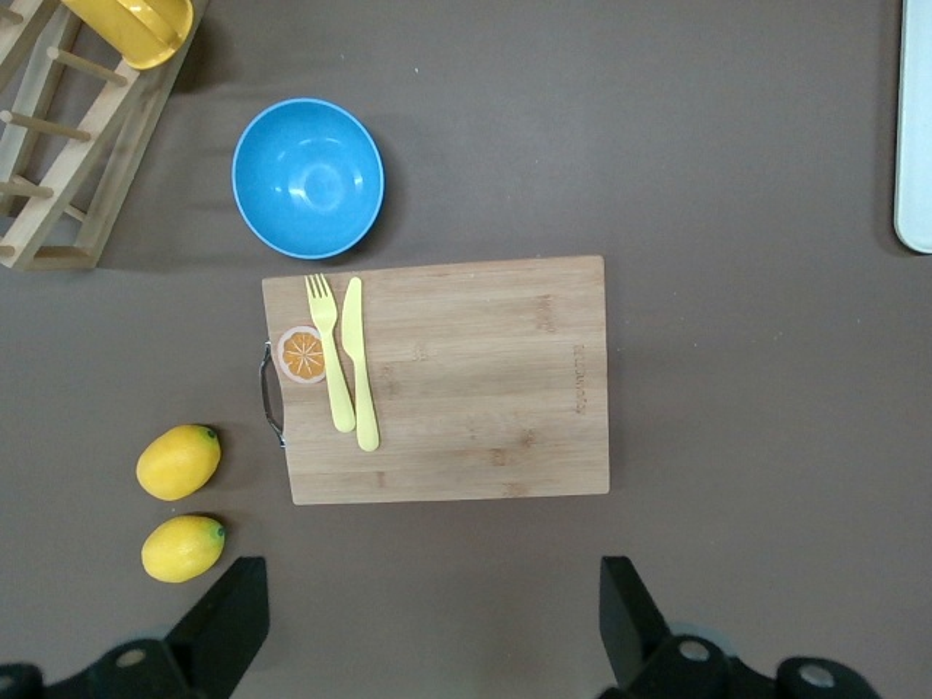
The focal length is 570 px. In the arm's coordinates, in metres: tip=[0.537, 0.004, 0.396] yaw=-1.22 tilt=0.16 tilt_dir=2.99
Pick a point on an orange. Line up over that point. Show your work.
Orange: pixel (299, 345)
Where the gripper would land: (490, 329)
Gap right in the picture ≈ -0.189 m
Gap up in the picture ≈ -0.014 m
Picture right, in the arm's axes = (cos(yaw), sin(yaw)) = (cos(-1.22), sin(-1.22)) = (0.344, -0.939)
Picture up, in the arm's axes = (-sin(yaw), cos(yaw)) = (0.939, 0.344)
Move = gap right × picture right + gap up × picture up = -0.189 × (0.344, -0.939) + (-0.014) × (0.939, 0.344) = (-0.078, 0.173) m
New position = tip + move = (0.537, 0.004) + (-0.078, 0.173) = (0.459, 0.177) m
Distance to move = √((-0.078)² + 0.173²) = 0.190 m
Lined up to begin with (within 0.02 m)? 0.190 ≥ 0.02, so no
